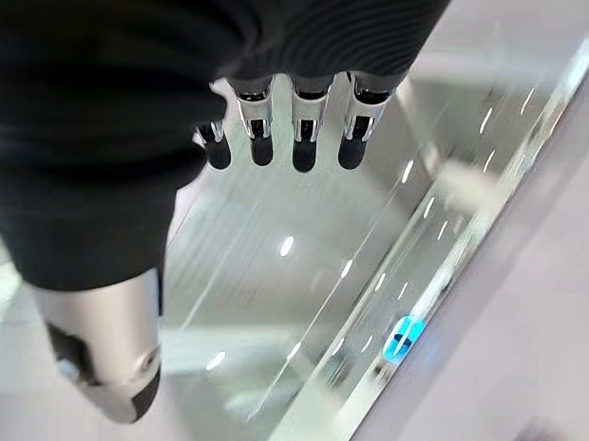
distance camera the spot at column 77, row 346 Answer: It's about 3.2 inches away.
distance camera the spot at column 517, row 305 Answer: It's about 14.7 inches away.
distance camera the spot at column 142, row 288 Answer: It's about 3.2 inches away.
distance camera the spot at column 541, row 199 Answer: It's about 15.6 inches away.
